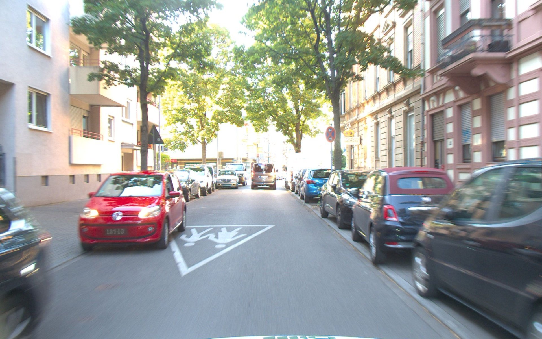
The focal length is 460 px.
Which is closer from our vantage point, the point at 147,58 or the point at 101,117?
the point at 147,58

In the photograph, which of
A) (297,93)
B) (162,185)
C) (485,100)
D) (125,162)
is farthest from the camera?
(297,93)

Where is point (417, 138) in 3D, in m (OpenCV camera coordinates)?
(6.19, -1.18, 19.86)

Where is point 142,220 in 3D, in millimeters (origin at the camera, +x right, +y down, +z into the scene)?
(-2435, 945, 8356)

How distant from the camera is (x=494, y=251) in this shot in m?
3.77

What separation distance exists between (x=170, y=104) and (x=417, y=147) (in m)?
22.9

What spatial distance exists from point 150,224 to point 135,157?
21928mm

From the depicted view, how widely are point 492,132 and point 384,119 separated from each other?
11325mm

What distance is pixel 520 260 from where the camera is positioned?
351 cm

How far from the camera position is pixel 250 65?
18.3 meters

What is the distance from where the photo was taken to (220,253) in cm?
822

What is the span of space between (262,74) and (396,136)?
13391 millimetres

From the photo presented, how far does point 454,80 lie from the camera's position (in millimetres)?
13928

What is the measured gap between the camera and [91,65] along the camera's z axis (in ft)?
75.7

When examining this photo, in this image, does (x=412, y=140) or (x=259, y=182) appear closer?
(x=412, y=140)

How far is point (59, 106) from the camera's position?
1840 cm

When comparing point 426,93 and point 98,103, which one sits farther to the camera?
point 98,103

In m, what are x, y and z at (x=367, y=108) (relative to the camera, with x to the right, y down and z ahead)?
(5.81, -3.55, 28.90)

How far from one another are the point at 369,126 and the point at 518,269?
25280 millimetres

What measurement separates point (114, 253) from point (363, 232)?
189 inches

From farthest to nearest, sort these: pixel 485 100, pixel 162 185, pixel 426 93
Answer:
pixel 426 93 > pixel 485 100 > pixel 162 185

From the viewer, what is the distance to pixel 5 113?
49.5ft

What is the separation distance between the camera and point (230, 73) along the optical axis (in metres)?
34.5
